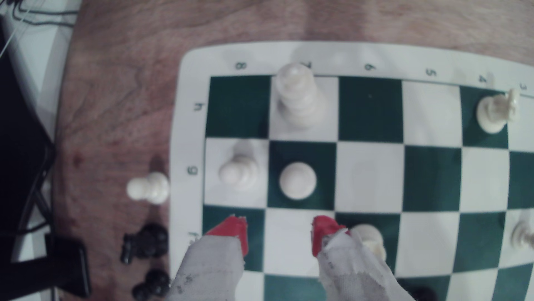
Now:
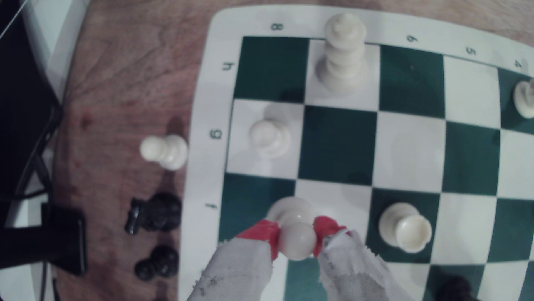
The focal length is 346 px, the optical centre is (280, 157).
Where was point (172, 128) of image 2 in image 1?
[154, 167]
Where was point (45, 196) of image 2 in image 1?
[47, 227]
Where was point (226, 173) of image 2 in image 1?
[204, 205]
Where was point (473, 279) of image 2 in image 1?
[439, 289]
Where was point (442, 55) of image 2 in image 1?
[401, 80]
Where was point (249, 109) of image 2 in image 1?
[220, 146]
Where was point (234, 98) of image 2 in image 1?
[206, 136]
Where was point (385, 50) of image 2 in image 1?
[343, 80]
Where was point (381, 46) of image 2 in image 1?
[339, 77]
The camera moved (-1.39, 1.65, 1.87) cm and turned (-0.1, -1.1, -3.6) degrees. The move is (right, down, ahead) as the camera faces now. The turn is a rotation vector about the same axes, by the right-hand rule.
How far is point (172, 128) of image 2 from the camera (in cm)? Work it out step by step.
Same point in image 1: (154, 167)
Lens distortion: too large to triangulate
Depth by eye: about 18.5 cm
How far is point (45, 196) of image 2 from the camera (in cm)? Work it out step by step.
Same point in image 1: (47, 227)
Lens distortion: too large to triangulate
Depth by eye: about 20.7 cm
